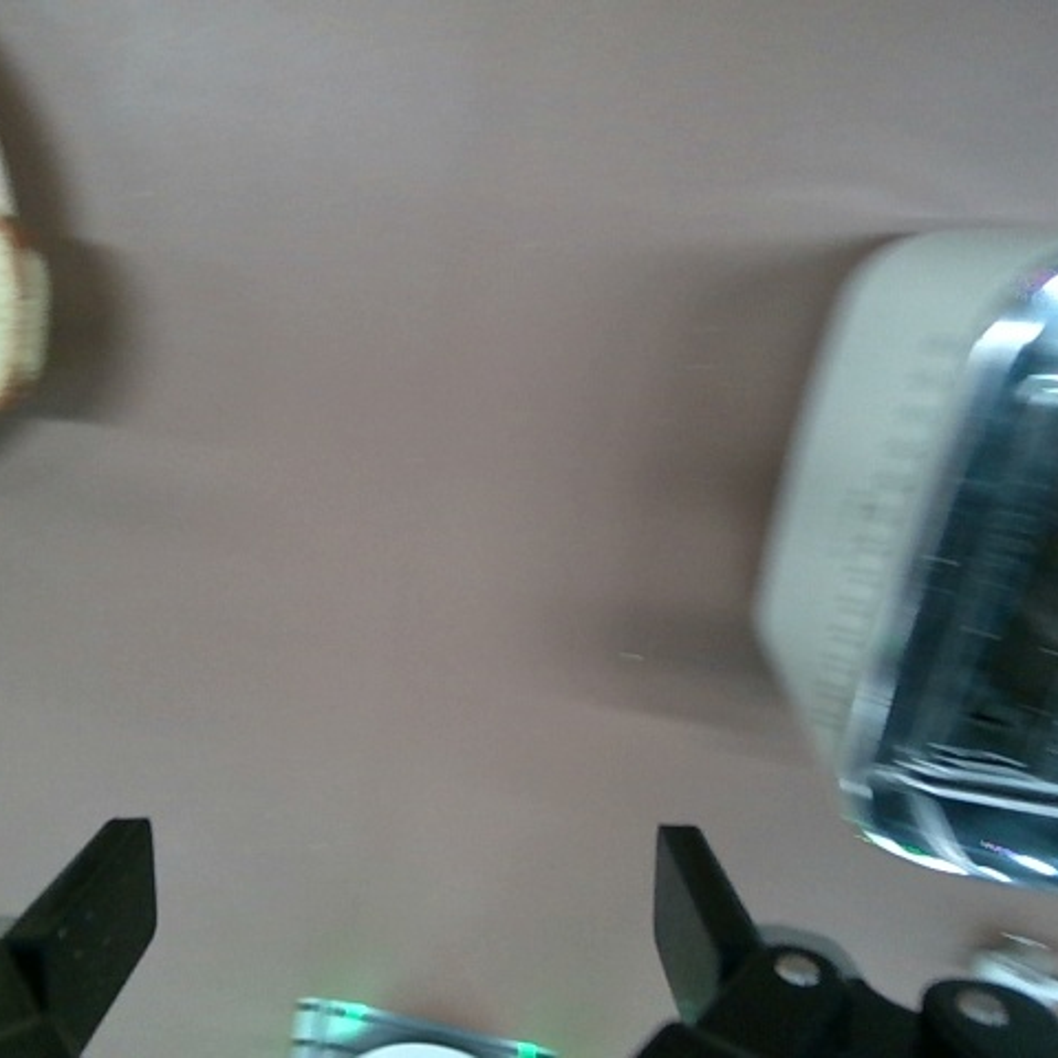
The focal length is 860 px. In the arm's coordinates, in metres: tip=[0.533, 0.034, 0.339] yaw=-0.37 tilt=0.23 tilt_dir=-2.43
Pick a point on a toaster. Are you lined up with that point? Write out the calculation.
Toaster: at (992, 571)
Going straight down, the gripper lands at: (506, 452)
Error right in the picture ≈ 0.180 m
Error up in the picture ≈ -0.001 m
Picture right, in the arm's axes = (cos(yaw), sin(yaw)) = (cos(-0.37), sin(-0.37)) = (0.932, -0.362)
Picture up, in the arm's axes = (-sin(yaw), cos(yaw)) = (0.362, 0.932)
Move = error right × picture right + error up × picture up = 0.180 × (0.932, -0.362) + (-0.001) × (0.362, 0.932) = (0.167, -0.066) m
Goal = tip + move = (0.533, 0.034) + (0.167, -0.066) = (0.700, -0.032) m
Length of the move = √(0.167² + (-0.066)²) = 0.180 m
Lined up (within 0.02 m)? 0.180 ≥ 0.02, so no
